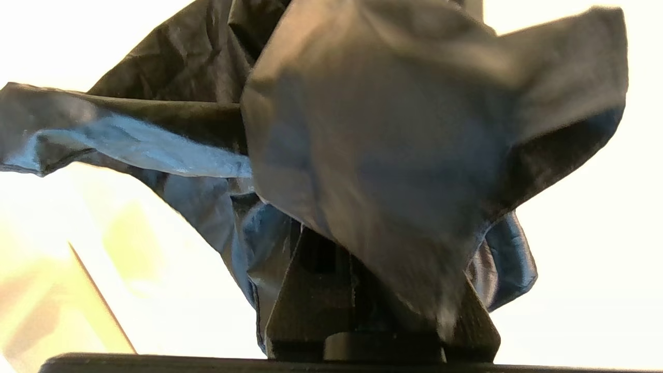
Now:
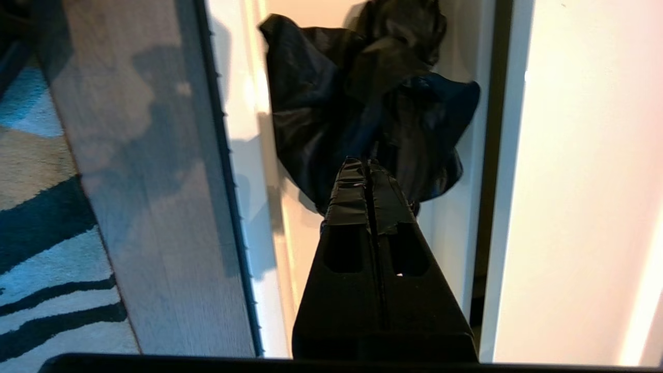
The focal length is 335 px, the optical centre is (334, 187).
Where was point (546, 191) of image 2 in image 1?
[550, 239]
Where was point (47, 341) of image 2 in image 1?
out of view
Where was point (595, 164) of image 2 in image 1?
[631, 181]
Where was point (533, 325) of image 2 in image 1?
out of view
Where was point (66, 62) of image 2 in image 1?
out of view
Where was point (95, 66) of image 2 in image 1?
out of view
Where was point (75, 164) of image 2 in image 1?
out of view
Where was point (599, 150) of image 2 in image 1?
[638, 158]
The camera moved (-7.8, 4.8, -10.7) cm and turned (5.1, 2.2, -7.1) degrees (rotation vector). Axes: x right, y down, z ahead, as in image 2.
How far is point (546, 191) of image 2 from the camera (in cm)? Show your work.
Match in image 1: (550, 239)
Lens distortion: small
Corrected for the turn = (550, 239) rotated by (-5.1, -2.2, 7.1) degrees = (527, 294)
Parallax in y = 294 − 191 = 103 px
Pixels from centre = 294 − 187 = 107 px
Depth = (focal length × move down − pixels from centre × move ahead) ÷ parallax = (335 × 4.8 − 107 × (-10.7)) ÷ 103 = (1608 − (-1144.9)) ÷ 103 = 2752.9 ÷ 103 = 26.7 cm
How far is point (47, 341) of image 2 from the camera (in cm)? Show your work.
Match in image 1: out of view, so can't triangulate
Depth by eye ≈ 60.0 cm
